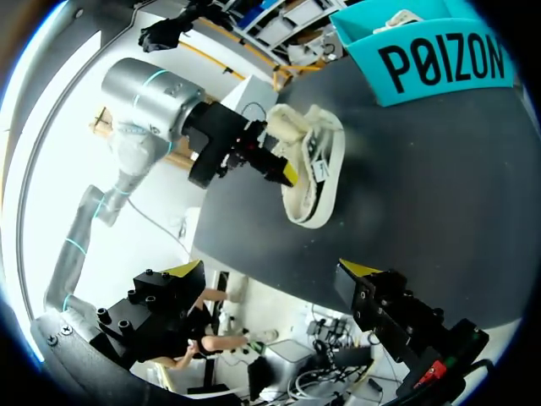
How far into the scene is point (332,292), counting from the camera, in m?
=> approx. 0.253 meters
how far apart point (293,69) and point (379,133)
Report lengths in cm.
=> approx. 236.6 centimeters
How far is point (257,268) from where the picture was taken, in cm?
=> approx. 40.6 centimeters
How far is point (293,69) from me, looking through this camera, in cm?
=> approx. 195.6 centimeters
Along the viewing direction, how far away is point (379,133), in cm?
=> approx. 27.4 centimeters
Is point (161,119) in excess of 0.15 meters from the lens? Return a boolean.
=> true
